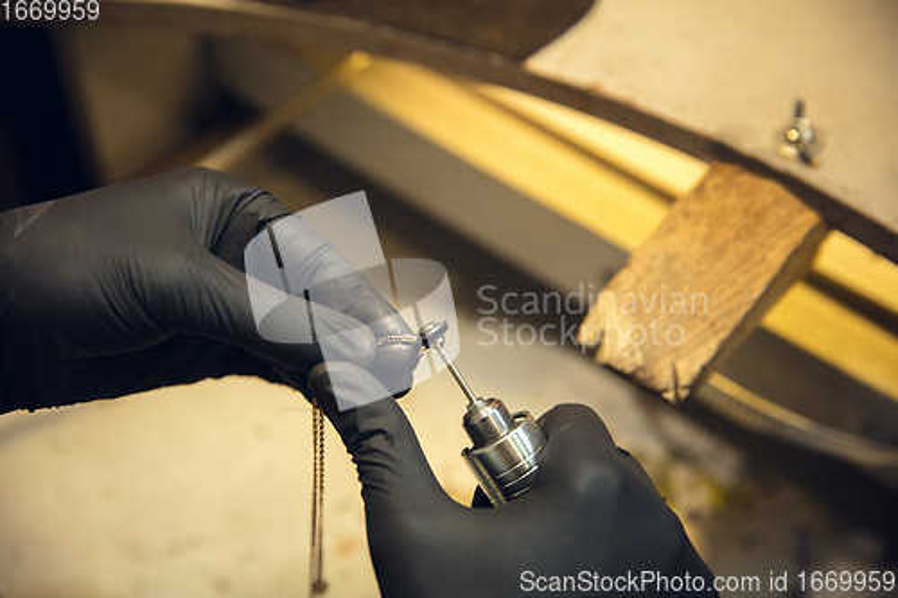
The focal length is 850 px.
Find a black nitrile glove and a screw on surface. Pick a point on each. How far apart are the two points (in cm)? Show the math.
Black nitrile glove: at (518, 534), depth: about 28.4 cm
Screw on surface: at (800, 137), depth: about 33.7 cm
Offset across the image: about 18.4 cm
Depth offset = 33.7 - 28.4 = 5.3 cm
Distance = sqrt(offset across the image^2 + depth offset^2) = sqrt(18.4^2 + 5.3^2) = 19.1 cm
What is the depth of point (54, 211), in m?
0.324
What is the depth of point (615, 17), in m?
0.390
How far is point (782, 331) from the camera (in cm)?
50.4
